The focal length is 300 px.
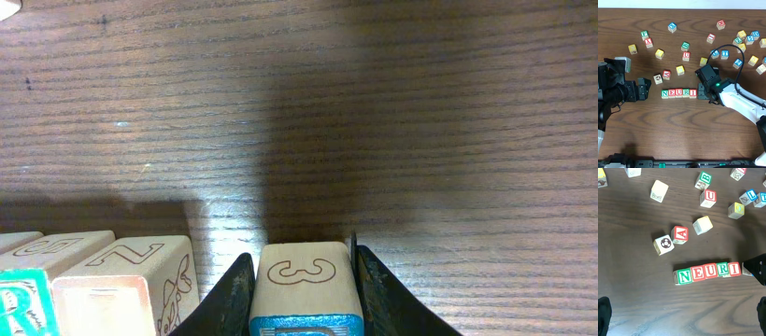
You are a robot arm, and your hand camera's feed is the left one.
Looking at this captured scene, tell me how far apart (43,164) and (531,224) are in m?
0.179

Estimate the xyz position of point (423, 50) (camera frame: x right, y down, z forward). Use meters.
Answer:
(0.041, -0.037, 0.097)

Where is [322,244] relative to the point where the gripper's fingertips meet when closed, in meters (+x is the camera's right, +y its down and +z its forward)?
(0.009, -0.009, 0.007)

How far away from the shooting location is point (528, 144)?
0.325 ft

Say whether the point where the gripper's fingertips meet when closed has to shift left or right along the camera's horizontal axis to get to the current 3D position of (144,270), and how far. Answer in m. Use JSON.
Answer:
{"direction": "left", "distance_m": 0.044}

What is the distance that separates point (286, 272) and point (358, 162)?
1.73 inches

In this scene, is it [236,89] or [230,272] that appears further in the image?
[236,89]

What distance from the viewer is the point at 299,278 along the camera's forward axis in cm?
8.4

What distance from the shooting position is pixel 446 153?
10.2 centimetres

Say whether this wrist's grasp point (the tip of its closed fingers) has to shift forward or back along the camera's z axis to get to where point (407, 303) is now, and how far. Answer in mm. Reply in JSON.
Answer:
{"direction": "back", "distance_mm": 31}

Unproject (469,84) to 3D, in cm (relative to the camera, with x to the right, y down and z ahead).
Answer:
(5.6, -2.7, 9.8)

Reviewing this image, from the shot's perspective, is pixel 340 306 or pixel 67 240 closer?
pixel 340 306

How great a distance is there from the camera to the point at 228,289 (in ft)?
0.232

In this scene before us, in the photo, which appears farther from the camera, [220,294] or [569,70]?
[569,70]

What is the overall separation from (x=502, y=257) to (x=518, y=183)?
27mm

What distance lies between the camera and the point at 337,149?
105mm

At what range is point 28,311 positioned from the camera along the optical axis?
90 millimetres

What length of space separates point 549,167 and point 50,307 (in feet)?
0.534

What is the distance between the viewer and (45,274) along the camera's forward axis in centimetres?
8.8

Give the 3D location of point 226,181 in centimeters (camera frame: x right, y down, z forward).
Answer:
(-2.5, 0.5, 11.0)

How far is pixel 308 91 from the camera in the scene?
10.3cm

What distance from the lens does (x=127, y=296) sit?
0.086 meters

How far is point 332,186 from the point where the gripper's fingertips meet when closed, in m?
0.033

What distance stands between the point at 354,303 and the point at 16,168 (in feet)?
0.439

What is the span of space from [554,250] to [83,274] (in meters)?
0.152
